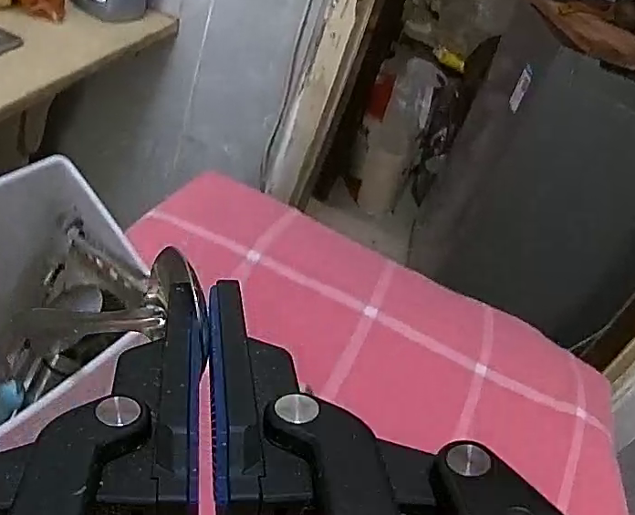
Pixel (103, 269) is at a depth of 23.6 centimetres.
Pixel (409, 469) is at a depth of 7.9 centimetres.
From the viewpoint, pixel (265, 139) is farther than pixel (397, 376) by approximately 42.9 centimetres.
